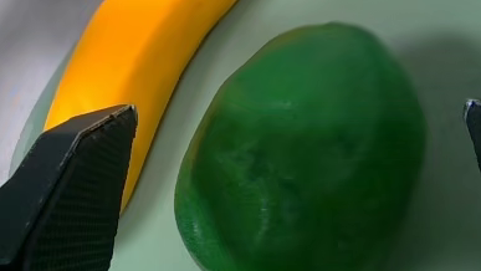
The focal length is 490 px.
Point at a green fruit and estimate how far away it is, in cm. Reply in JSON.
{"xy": [301, 165], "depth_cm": 9.9}
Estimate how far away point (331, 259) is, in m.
0.098
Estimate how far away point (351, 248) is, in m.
0.099
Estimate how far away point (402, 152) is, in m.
0.103
